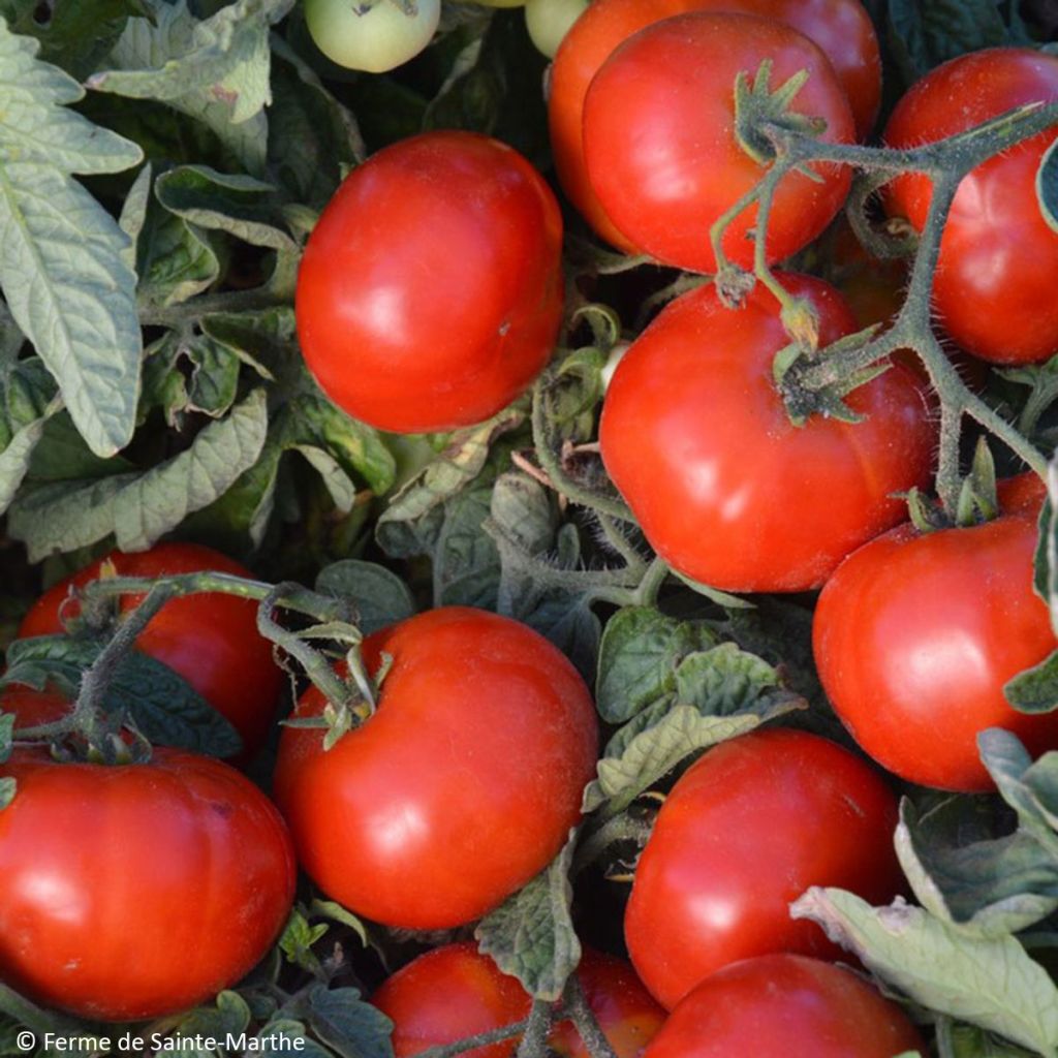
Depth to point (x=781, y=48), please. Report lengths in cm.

About 50.4 cm from the camera.

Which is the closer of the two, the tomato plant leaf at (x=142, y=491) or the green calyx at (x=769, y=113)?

The green calyx is nearer the lens.

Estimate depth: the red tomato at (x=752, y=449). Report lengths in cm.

Approximately 50.0 cm.

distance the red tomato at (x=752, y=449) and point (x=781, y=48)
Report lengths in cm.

About 8.8 cm, straight-line.

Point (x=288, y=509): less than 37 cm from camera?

Nope.

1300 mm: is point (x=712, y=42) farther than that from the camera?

Nope.

